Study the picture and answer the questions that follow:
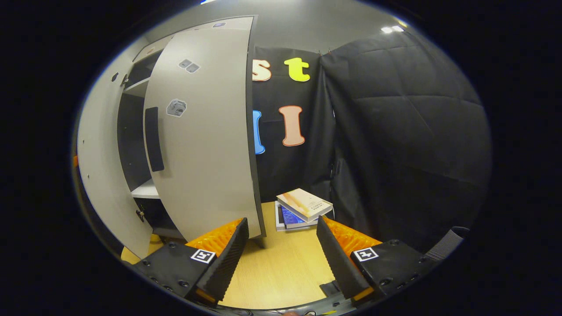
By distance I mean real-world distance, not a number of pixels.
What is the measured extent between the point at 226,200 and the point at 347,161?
776 mm

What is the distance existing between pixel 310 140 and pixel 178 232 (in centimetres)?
96.9

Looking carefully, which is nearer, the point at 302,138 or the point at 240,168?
the point at 240,168

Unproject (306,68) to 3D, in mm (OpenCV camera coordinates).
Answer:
(199, -823, 859)

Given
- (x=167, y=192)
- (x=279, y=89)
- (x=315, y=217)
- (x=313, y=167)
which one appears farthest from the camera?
(x=313, y=167)

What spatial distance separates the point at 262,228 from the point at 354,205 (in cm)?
65.6

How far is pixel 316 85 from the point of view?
2.972ft

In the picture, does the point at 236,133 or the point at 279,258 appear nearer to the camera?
the point at 236,133

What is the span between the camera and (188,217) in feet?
0.965

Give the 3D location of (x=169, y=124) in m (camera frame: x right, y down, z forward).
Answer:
(-0.250, -0.092, 0.228)

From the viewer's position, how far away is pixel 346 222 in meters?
0.816

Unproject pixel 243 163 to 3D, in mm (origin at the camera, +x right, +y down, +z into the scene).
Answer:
(-90, 5, 332)

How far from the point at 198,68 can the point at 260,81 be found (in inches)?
24.72

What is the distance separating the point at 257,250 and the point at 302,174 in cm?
64.9

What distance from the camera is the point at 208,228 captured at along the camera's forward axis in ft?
1.075

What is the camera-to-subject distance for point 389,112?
1.576 ft

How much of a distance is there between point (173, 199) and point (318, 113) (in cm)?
99.5

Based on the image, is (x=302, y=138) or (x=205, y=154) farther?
(x=302, y=138)

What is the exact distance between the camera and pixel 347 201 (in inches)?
32.71

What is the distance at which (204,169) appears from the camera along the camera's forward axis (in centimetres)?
29.4

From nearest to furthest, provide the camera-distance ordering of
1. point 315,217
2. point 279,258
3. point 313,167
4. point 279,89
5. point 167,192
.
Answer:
point 167,192 < point 279,258 < point 315,217 < point 279,89 < point 313,167

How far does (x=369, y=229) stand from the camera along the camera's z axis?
0.637m

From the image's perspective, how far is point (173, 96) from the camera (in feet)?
0.696
